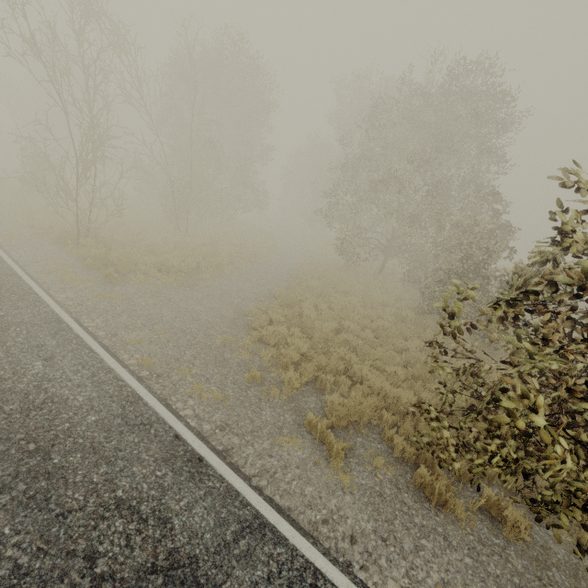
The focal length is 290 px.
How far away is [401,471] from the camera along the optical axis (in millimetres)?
5332

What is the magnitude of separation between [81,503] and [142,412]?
1614 millimetres

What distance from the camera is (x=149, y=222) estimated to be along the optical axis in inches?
779

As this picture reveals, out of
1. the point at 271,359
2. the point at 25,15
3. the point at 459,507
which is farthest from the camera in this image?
the point at 25,15

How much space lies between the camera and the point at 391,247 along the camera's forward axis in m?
19.7

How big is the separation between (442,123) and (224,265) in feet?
44.0

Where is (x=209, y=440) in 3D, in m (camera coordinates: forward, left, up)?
(4.99, 1.43, -2.49)

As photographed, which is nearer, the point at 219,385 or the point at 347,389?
the point at 219,385

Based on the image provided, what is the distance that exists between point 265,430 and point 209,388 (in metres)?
1.48

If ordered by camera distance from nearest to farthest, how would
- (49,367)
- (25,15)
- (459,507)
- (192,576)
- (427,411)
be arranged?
1. (192,576)
2. (427,411)
3. (459,507)
4. (49,367)
5. (25,15)

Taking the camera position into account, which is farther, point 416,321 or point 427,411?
point 416,321

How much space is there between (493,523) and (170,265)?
40.8 ft

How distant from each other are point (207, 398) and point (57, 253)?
1015cm

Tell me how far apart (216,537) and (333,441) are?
2.47 m

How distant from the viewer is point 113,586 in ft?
9.53

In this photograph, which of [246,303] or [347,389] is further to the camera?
[246,303]

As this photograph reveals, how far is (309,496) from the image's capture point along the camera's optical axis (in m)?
4.49

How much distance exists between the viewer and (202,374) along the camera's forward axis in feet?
21.8

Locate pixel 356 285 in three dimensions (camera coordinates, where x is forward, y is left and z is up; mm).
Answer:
(16406, -3461, 487)

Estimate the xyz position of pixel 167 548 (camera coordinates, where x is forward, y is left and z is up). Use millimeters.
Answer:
(3303, 1419, -2864)

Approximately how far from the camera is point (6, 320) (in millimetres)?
6523

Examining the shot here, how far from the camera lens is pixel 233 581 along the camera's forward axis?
318cm

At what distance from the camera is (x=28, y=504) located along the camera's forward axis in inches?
133
